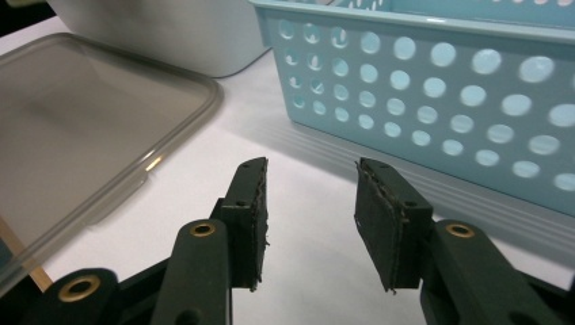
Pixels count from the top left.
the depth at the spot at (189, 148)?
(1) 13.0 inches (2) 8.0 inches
2
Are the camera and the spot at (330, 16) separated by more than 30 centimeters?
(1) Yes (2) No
2
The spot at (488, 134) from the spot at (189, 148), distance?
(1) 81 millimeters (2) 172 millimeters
2
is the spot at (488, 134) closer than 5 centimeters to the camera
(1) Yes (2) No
2
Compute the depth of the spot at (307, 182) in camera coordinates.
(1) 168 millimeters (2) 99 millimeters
1
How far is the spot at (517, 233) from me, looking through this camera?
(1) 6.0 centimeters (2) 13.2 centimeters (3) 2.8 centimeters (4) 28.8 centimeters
2
